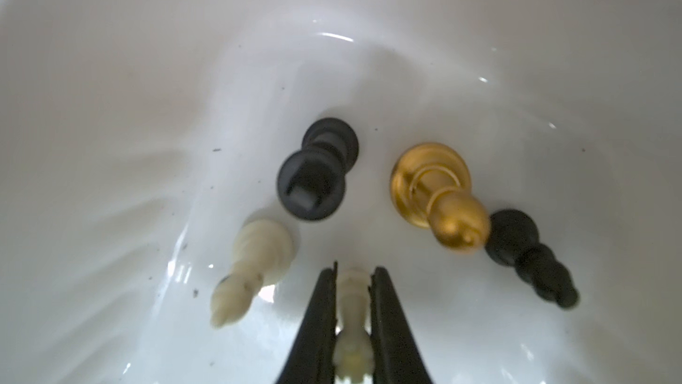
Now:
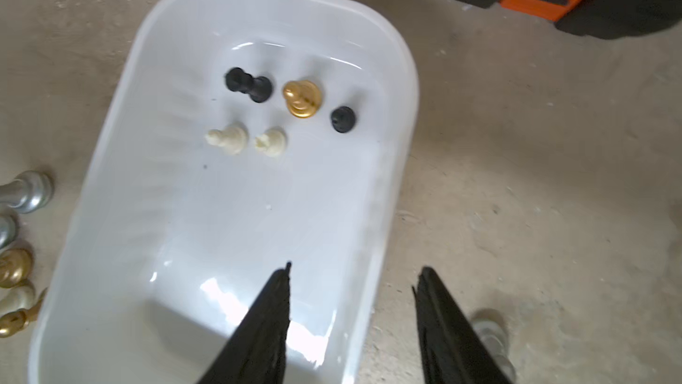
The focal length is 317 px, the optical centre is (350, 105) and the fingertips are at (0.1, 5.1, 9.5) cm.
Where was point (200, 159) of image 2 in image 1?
[183, 280]
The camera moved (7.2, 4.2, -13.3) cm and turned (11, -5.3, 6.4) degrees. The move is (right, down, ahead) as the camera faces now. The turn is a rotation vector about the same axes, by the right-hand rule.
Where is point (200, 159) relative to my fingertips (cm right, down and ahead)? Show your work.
Match in image 1: (183, 280)
Lens distortion: small
Corrected for the turn = (183, 280) rotated by (-11, 5.3, -6.4) degrees = (224, 378)
Shift in y = 378 - 159 = 219 px
Pixels from centre = 378 - 105 = 273 px
Depth = (focal length * move down - pixels from centre * move ahead) / shift = (317 * 4.2 - 273 * (-13.3)) / 219 = (1331.4 - (-3630.9)) / 219 = 4962.3 / 219 = 22.7 cm
Right of the camera ~ -10.7 cm
Down from the camera ~ 3.6 cm
From the fingertips = (right, down, depth) - fingertips = (-10.7, 3.6, 22.7) - (0.1, 5.1, 9.5) = (-10.8, -1.5, 13.2) cm
Between the fingers? no
